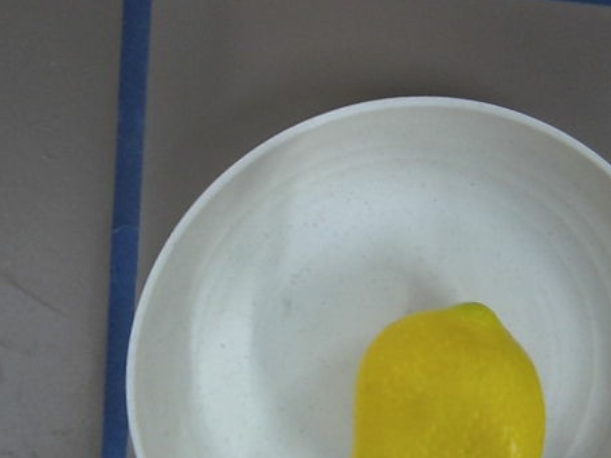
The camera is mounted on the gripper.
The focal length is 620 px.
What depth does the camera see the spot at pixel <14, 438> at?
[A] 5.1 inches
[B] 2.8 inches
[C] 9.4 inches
C
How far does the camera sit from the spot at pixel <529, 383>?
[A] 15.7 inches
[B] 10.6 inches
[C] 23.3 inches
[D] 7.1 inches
D
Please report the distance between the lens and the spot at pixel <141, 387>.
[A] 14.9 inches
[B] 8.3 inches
B
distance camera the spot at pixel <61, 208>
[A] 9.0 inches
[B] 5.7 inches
A
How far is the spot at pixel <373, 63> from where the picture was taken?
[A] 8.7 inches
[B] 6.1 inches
A
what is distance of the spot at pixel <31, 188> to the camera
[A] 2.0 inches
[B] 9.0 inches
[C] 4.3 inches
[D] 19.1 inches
B
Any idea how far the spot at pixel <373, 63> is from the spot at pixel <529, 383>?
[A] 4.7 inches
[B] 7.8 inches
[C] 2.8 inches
A
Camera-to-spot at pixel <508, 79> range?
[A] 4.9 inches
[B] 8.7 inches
B
